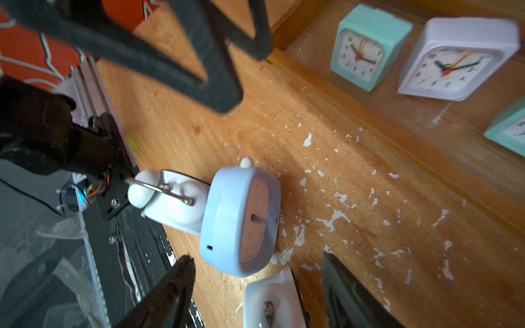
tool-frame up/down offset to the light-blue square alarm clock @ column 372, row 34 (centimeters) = up 10.9
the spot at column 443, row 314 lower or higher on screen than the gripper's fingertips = lower
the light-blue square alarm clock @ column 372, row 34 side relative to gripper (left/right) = right
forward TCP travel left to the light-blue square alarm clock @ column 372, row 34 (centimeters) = 14.5
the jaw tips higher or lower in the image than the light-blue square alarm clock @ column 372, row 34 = lower
